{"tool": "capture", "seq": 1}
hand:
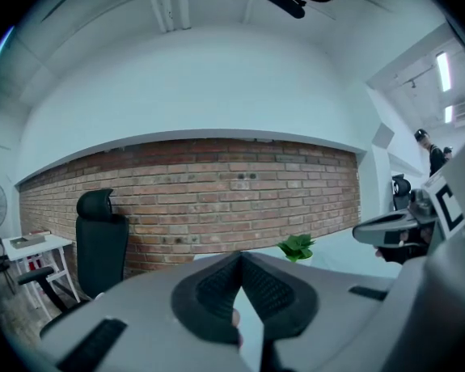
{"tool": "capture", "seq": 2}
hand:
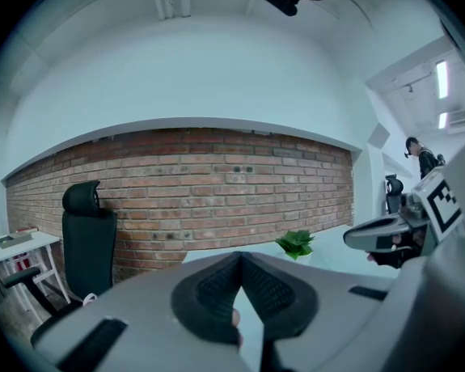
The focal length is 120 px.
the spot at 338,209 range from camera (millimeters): 793
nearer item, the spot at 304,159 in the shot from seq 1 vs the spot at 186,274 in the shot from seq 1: spot at 186,274 in the shot from seq 1
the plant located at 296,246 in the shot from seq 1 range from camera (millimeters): 352
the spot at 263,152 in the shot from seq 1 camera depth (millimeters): 742
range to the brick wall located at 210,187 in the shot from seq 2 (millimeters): 646
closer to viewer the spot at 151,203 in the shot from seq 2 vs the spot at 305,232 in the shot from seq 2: spot at 305,232 in the shot from seq 2
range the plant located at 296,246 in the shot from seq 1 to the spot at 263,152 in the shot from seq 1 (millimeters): 575
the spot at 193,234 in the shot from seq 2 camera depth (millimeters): 611
